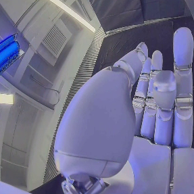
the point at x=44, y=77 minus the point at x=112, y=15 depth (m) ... 0.85
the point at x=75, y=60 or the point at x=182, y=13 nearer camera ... point at x=182, y=13
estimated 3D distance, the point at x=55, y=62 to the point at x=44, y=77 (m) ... 0.38
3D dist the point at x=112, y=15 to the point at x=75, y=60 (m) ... 1.08
